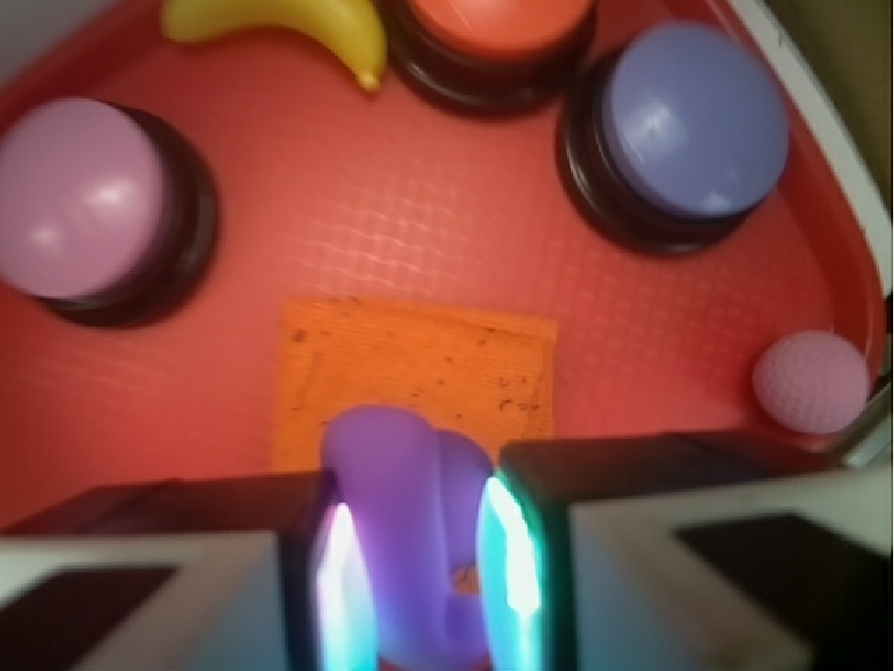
Would the pink ball at column 812, row 378 make it through a 0.03 meters-wide passage? True or false? False.
How far does the camera sit from the purple button at column 81, row 174? [m] Round it. 0.15
